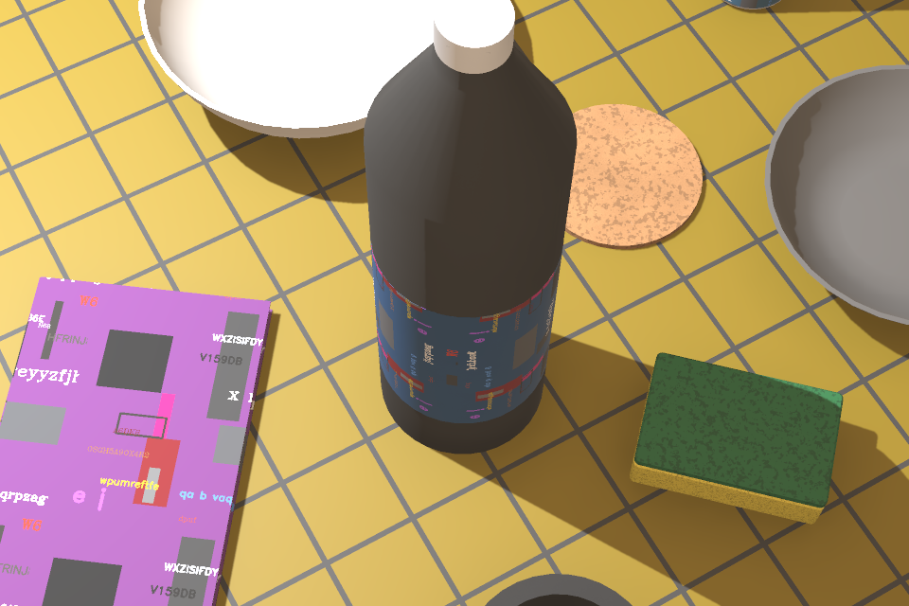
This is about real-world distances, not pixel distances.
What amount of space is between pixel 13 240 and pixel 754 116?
43.5cm

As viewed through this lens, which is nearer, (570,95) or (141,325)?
(141,325)

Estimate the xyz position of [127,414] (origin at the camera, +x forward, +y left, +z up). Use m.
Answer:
(0.836, 0.172, -0.058)

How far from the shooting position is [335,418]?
2.781 feet

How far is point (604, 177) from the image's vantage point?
36.08 inches

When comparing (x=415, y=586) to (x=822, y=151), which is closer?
(x=415, y=586)

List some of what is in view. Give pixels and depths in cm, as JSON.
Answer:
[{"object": "bottle", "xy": [467, 229], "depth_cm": 63.5}]

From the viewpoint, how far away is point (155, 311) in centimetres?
86.5

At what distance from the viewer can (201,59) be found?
93.5 centimetres

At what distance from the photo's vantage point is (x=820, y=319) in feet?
2.883

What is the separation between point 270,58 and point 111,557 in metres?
0.322

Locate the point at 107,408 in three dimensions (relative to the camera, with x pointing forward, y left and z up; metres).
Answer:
(0.837, 0.183, -0.056)

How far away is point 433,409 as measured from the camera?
79.5 centimetres

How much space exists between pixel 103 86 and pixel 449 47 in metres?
0.421

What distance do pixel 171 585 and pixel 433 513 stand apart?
13.7cm

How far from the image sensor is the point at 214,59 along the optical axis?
943 mm

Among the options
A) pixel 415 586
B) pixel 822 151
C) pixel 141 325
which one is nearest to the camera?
pixel 415 586

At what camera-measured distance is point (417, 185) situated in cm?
62.9
